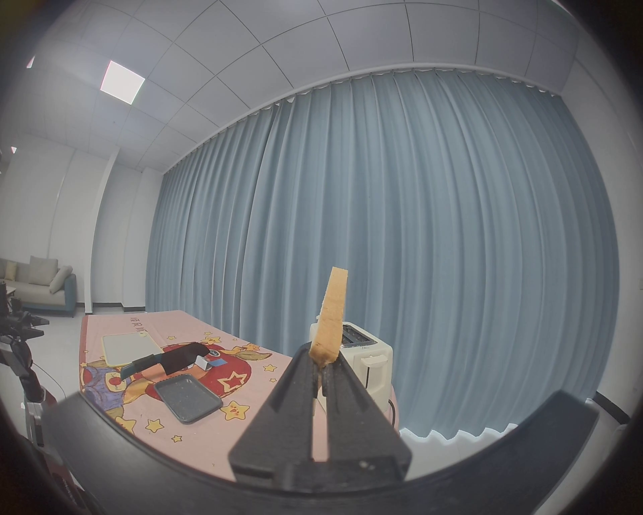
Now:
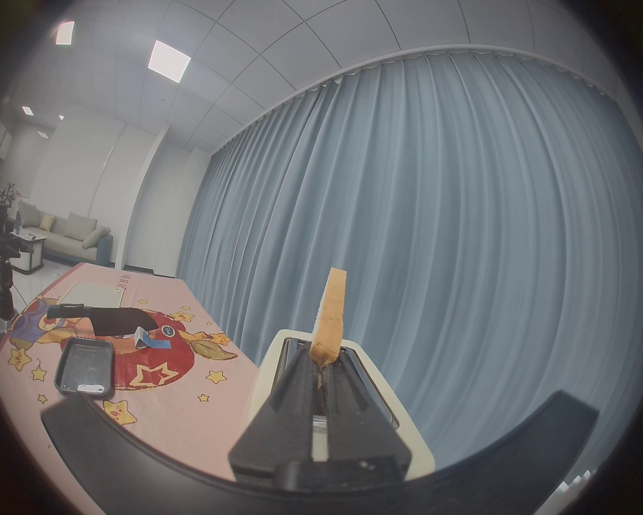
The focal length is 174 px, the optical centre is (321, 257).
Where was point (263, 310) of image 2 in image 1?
[255, 321]
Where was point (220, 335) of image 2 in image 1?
[249, 344]
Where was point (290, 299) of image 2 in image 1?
[278, 306]
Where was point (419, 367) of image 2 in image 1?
[388, 336]
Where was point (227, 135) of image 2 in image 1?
[180, 153]
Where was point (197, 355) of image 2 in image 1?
[247, 361]
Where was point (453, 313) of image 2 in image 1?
[404, 294]
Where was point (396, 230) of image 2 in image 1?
[355, 241]
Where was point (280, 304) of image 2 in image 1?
[270, 312]
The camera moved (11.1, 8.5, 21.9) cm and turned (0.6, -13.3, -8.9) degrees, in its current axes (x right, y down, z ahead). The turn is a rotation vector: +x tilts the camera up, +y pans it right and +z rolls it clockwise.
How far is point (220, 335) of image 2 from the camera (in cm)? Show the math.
In image 1: (249, 344)
Lens distortion: too large to triangulate
Depth ≈ 43.5 cm
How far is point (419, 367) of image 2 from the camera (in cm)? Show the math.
In image 1: (388, 336)
Lens distortion: too large to triangulate
Depth ≈ 55.1 cm
